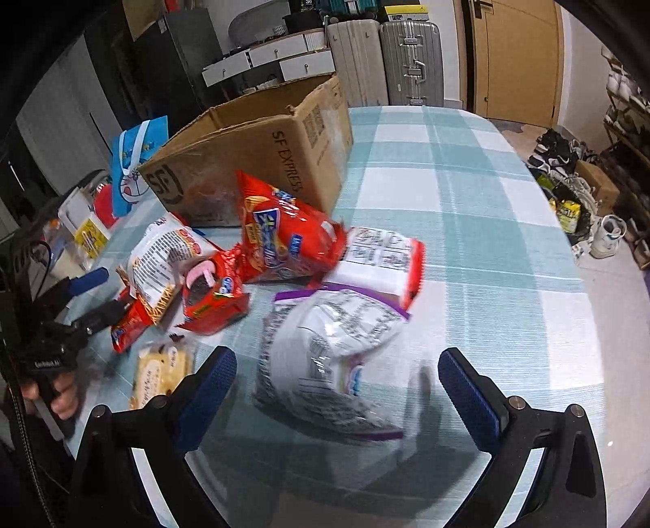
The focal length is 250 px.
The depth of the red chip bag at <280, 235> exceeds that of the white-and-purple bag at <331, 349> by four centimetres.
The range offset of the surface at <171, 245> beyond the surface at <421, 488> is nine centimetres.
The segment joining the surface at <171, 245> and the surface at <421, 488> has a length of twenty-seven centimetres.
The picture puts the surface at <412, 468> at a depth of eleven centimetres.
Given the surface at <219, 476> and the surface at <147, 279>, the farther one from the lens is the surface at <147, 279>.
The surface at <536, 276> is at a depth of sixteen centimetres.
